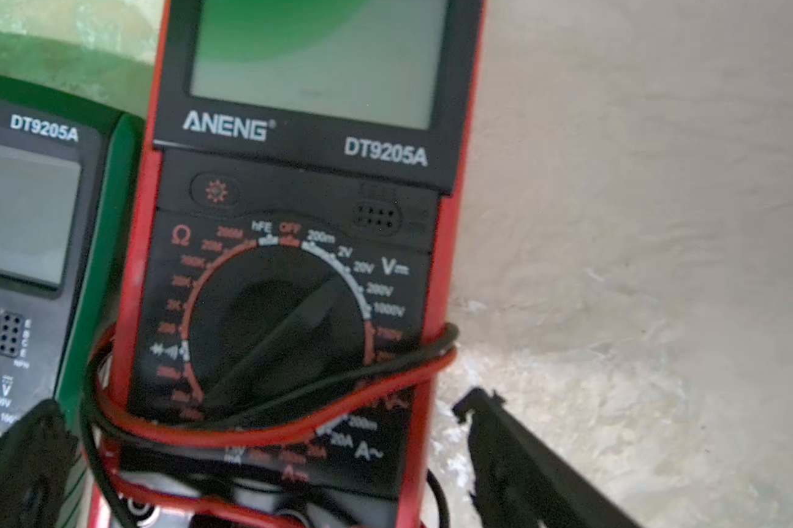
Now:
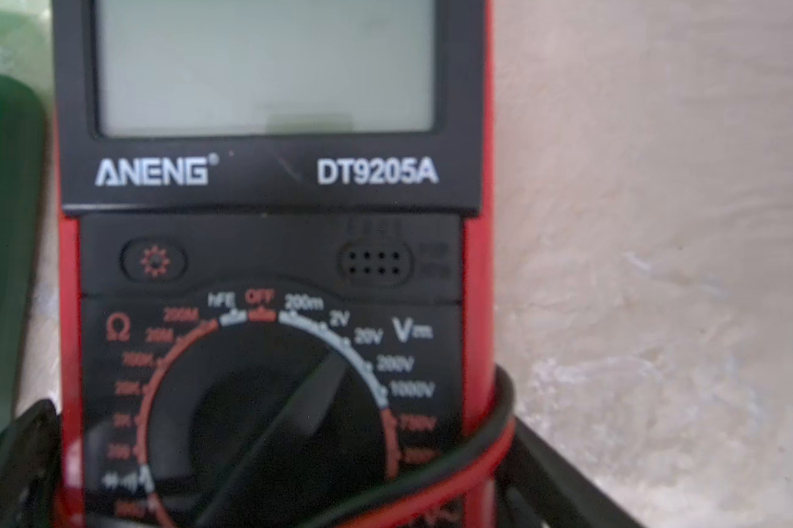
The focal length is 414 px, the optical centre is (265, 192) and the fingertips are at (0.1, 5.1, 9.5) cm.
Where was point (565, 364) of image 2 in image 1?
[536, 354]
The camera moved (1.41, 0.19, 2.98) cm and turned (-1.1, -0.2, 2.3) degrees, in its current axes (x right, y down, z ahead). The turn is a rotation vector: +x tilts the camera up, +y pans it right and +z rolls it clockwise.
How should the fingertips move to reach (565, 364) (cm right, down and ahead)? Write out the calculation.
Match in image 1: (536, 354)
Lens distortion: small
Corrected for the turn = (536, 354) rotated by (1.1, 0.2, -2.3) degrees = (542, 334)
Shift in y = 334 - 364 = -30 px
Pixels from centre = 334 - 192 = 142 px
Depth = (focal length × move down - pixels from centre × move ahead) / shift = (414 × 0.19 - 142 × 2.98) / (-30) = (78.66 - 423.16) / (-30) = -344.5 / (-30) = 11.5 cm
Right of the camera ≈ 8.4 cm
Down from the camera ≈ 4.5 cm
Offset = (right, down, depth) - fingertips = (8.4, 4.5, 11.5) - (0.1, 5.1, 9.5) = (8.3, -0.6, 2.0) cm
Between the fingers? no
